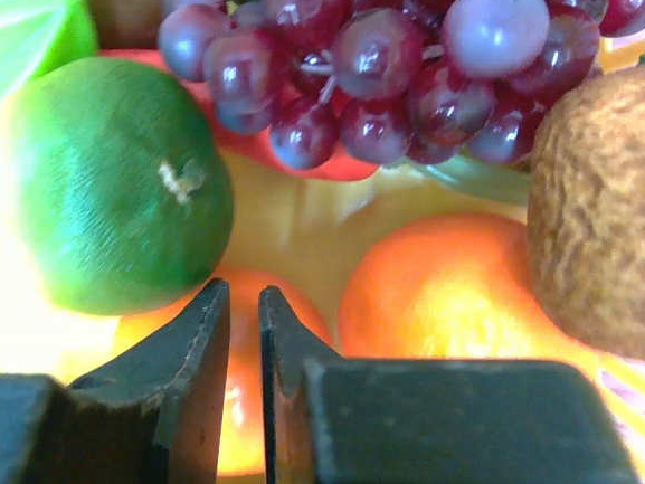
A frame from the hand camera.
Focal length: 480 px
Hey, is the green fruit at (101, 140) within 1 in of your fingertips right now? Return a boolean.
False
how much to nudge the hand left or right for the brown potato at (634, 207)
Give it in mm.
right by 77
